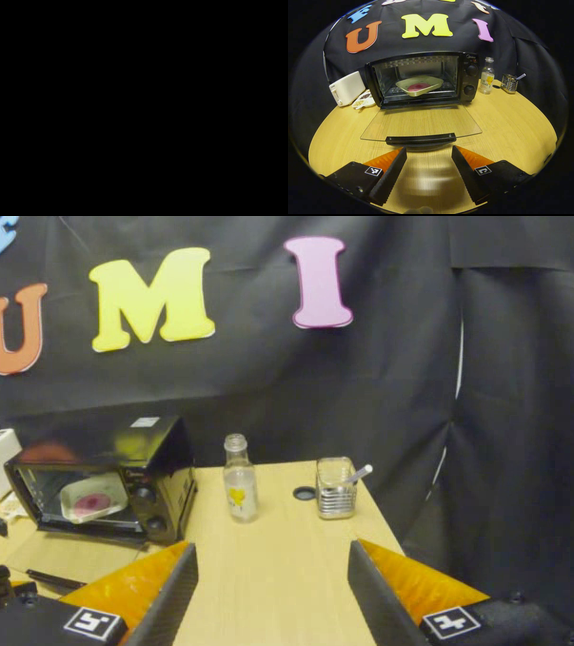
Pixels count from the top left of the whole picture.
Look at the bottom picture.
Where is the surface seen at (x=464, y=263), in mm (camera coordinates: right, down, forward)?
(557, -580, 671)

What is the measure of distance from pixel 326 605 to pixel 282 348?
26.67 inches

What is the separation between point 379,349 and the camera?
0.816 metres

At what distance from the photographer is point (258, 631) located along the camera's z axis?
1.043 ft

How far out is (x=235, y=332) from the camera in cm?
74.5

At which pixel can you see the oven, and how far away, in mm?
[99,491], 504 mm

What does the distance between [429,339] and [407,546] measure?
0.944 meters

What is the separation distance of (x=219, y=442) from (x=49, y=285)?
2.475 feet

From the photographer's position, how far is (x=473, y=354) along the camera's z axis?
765mm

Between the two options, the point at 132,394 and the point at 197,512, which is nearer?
the point at 197,512

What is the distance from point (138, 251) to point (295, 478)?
2.658 ft

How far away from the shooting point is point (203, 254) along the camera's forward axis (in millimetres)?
655

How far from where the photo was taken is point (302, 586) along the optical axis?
1.308 feet

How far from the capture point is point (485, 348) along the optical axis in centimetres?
71.0

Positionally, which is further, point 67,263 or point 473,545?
point 473,545

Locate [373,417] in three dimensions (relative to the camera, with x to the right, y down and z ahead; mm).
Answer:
(264, -47, 891)

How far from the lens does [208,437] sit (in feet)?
2.725

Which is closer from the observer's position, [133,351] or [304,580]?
[304,580]

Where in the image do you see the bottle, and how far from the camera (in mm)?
(239, 478), 522 mm
